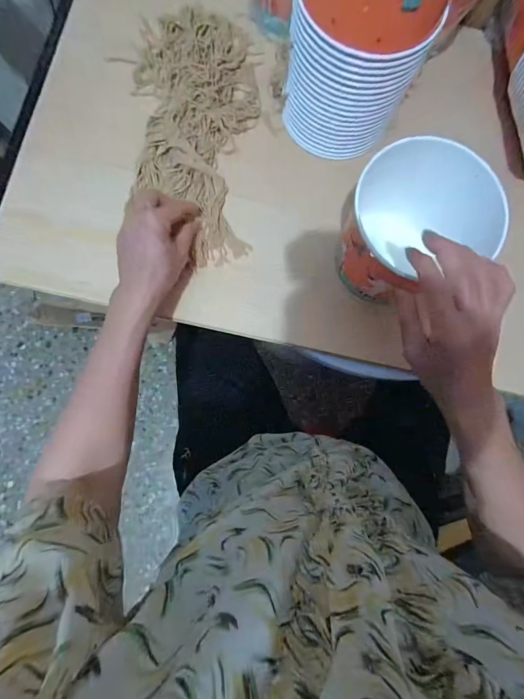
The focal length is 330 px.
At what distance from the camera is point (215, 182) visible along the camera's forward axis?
476 millimetres

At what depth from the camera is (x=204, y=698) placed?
5.75 inches

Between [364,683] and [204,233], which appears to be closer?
[364,683]

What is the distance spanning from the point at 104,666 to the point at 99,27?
28.96 inches

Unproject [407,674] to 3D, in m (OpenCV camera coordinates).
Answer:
(0.085, 0.189, 0.192)

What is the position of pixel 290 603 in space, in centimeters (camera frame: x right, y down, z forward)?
(1.8, 15.8, 20.7)

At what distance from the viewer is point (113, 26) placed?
19.80 inches

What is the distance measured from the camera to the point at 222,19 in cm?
50.6

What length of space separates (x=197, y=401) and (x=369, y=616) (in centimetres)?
42.0

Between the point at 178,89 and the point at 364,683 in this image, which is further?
the point at 178,89

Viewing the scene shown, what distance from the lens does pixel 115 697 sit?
165 millimetres

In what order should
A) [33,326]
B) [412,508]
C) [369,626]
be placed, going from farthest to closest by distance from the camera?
[33,326], [412,508], [369,626]

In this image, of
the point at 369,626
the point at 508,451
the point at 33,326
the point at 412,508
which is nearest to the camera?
the point at 369,626

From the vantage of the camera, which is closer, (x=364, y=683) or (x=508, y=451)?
(x=364, y=683)

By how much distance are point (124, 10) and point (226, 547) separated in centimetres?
75.6

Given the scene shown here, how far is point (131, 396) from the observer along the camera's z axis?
36.2cm

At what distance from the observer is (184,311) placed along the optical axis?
18.24 inches

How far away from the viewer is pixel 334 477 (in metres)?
0.410

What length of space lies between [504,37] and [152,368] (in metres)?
1.086

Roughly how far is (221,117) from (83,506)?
519mm

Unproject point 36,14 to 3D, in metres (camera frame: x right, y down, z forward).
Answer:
(-0.458, -0.679, 0.676)

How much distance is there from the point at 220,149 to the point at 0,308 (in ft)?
3.410

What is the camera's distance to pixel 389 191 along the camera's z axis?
1.355ft
